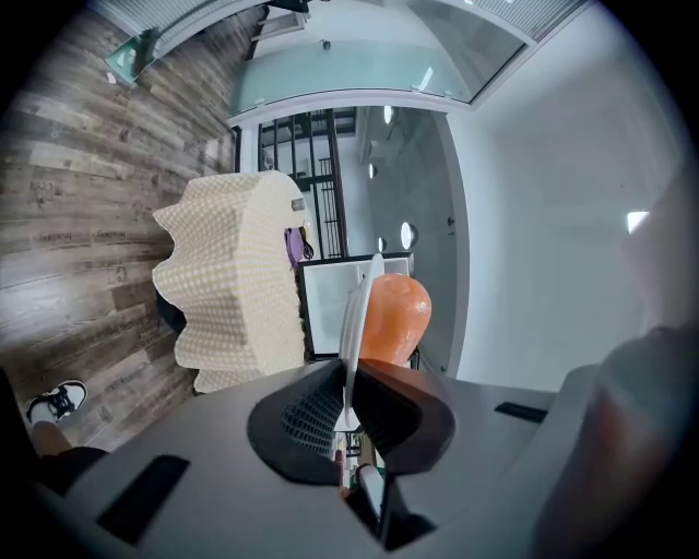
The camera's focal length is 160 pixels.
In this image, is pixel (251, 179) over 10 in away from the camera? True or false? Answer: true
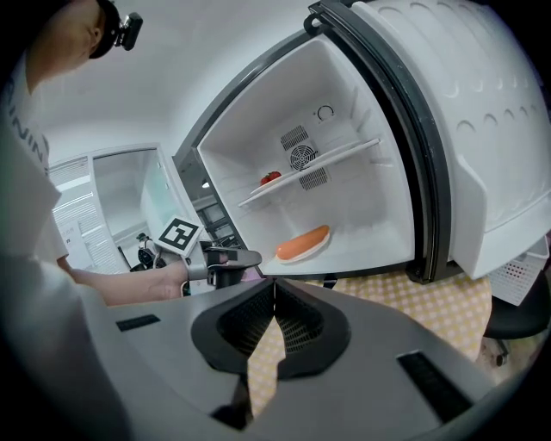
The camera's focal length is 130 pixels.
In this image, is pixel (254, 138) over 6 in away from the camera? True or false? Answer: true
